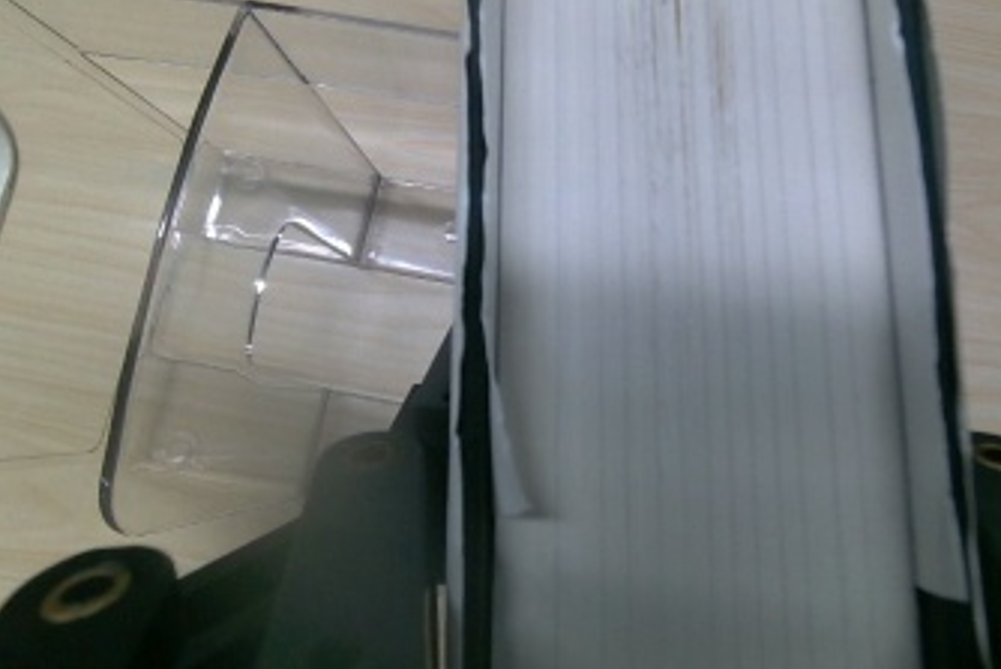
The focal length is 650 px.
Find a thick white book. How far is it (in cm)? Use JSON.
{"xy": [714, 502], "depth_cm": 6.5}
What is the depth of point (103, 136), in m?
0.298
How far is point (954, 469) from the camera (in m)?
0.062
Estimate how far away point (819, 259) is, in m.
0.067
